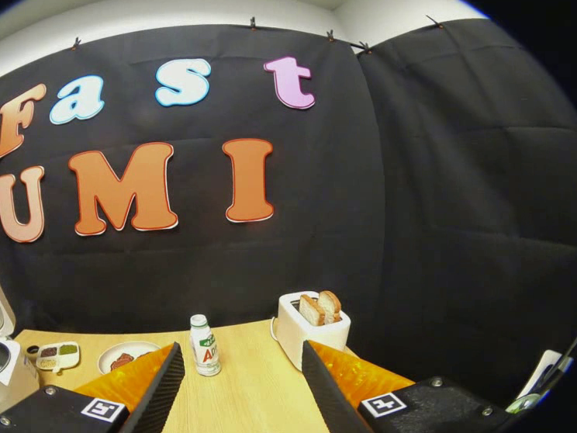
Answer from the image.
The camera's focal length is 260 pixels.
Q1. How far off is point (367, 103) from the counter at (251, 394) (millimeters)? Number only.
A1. 1224

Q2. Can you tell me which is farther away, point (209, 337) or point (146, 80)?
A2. point (146, 80)

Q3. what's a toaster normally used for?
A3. It's used for browning and heating slices of bread.

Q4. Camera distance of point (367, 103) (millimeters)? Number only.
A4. 965

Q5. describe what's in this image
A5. A gripper with two orange and black fingers faces a wooden table holding a white bottle, a plate of food, a small sectioned tray and a white toaster with bread in it, in front of a black curtain with large letters reading "Fast UMI".

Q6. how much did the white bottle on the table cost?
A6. The photo doesn't show a price, so I can't tell what the bottle cost.

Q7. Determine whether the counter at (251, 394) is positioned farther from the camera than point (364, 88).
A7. no

